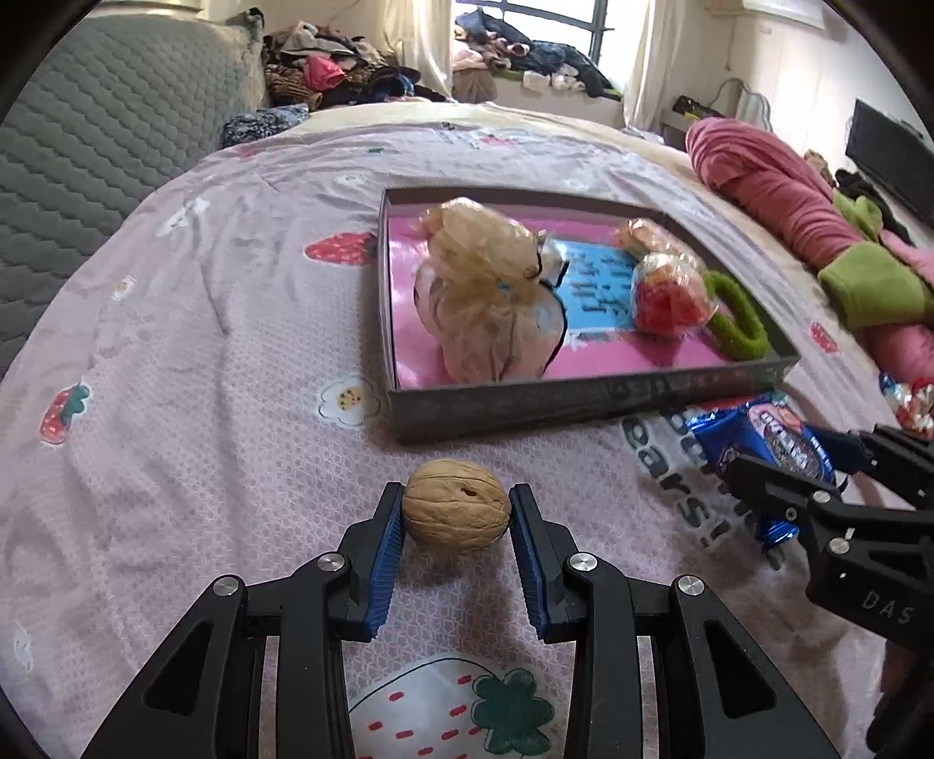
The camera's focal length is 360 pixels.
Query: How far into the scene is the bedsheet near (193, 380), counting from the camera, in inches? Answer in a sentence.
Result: From the viewpoint of this photo, the bedsheet near (193, 380) is 6.4 in away.
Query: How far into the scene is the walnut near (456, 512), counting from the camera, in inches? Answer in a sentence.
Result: From the viewpoint of this photo, the walnut near (456, 512) is 4.0 in away.
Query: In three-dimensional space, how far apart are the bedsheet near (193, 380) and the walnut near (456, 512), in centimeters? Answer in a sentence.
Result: In the real scene, the bedsheet near (193, 380) and the walnut near (456, 512) are separated by 16.9 cm, point to point.
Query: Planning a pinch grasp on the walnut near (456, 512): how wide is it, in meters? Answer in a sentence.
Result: To fit around the walnut near (456, 512), the fingers should spread 0.033 m.
